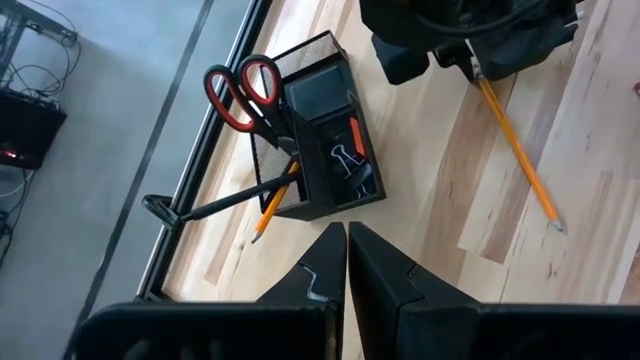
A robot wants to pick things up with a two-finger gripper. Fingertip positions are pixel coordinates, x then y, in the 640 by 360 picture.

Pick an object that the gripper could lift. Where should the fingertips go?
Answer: [[239, 56], [243, 142]]

